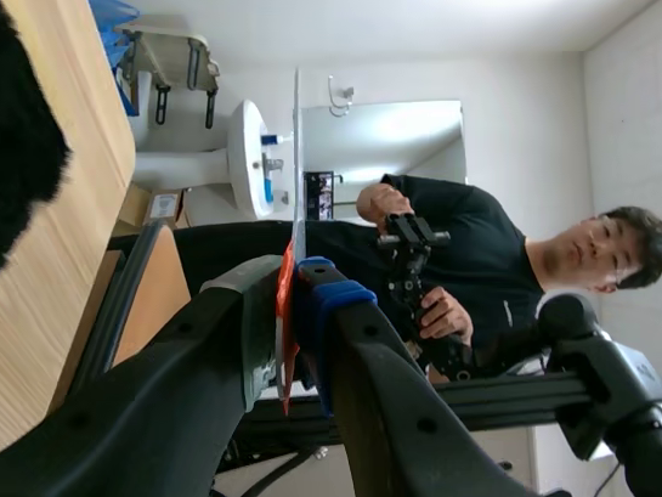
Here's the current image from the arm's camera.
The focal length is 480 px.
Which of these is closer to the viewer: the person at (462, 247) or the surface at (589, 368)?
The surface at (589, 368)
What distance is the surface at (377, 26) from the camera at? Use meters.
1.92 m
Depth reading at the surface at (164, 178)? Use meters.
2.21 m
